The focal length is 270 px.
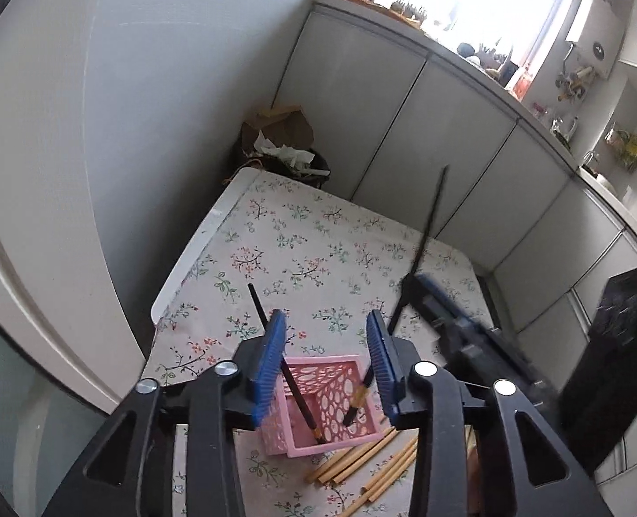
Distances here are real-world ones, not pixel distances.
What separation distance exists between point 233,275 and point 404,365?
29.8 cm

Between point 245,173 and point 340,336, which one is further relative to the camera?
point 245,173

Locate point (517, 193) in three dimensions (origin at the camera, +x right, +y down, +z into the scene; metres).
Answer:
(0.803, -0.261, 0.864)

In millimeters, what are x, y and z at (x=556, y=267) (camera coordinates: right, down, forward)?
(932, 43, 763)

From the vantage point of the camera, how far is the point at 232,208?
1.414 ft

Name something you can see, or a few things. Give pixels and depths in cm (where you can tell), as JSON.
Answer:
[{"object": "pink perforated basket", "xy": [329, 408], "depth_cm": 23.9}, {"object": "black appliance", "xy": [628, 360]}]

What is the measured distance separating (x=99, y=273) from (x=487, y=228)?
1.230 m

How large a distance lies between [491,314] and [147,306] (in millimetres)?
1279

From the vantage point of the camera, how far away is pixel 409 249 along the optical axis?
542 millimetres

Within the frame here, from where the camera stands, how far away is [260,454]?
21.3 cm

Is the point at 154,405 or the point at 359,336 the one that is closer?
the point at 154,405

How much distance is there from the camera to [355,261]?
46.1 cm

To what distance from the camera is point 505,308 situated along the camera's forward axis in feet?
3.295

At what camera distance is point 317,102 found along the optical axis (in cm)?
78.8

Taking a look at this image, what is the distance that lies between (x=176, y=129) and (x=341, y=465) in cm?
50.3

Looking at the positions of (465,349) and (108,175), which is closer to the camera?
(465,349)

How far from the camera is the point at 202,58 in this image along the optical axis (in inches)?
11.84

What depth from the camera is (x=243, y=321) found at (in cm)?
31.0
